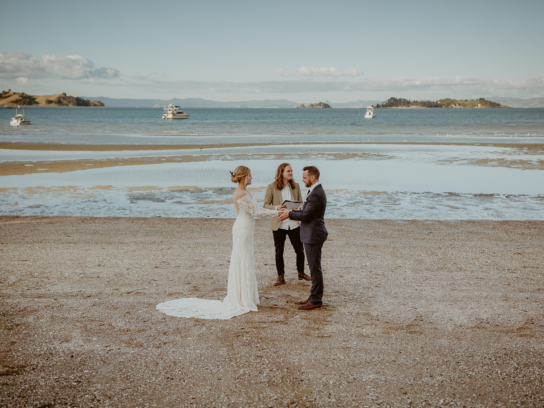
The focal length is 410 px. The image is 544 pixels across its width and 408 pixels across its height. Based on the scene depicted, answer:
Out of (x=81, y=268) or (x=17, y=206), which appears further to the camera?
(x=17, y=206)

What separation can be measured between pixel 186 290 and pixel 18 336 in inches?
91.3

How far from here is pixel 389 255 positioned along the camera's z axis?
28.0ft

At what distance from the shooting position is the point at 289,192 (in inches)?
267

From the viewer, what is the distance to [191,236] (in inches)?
397

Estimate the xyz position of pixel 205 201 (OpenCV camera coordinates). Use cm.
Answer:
(-227, -7, 1427)

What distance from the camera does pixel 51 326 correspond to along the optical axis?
5397 millimetres

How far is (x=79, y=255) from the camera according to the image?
8647 millimetres

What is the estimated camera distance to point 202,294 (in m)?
6.48

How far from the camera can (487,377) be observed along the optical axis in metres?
4.20

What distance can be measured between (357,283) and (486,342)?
7.85ft

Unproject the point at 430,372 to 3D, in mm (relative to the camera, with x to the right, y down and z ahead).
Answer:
(1656, 1756, 4278)

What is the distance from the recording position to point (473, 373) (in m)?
4.27

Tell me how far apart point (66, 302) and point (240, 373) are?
330 centimetres

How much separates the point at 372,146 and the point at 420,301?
29731 mm

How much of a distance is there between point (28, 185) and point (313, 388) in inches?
654

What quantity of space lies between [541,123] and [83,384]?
274ft

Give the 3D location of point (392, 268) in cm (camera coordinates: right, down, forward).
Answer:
(227, 121, 774)

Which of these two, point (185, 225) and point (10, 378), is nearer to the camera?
point (10, 378)

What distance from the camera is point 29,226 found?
11095 millimetres

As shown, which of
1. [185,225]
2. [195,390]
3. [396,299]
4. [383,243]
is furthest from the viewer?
[185,225]

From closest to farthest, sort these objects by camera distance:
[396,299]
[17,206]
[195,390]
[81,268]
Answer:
[195,390], [396,299], [81,268], [17,206]

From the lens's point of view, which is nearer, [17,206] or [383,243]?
[383,243]
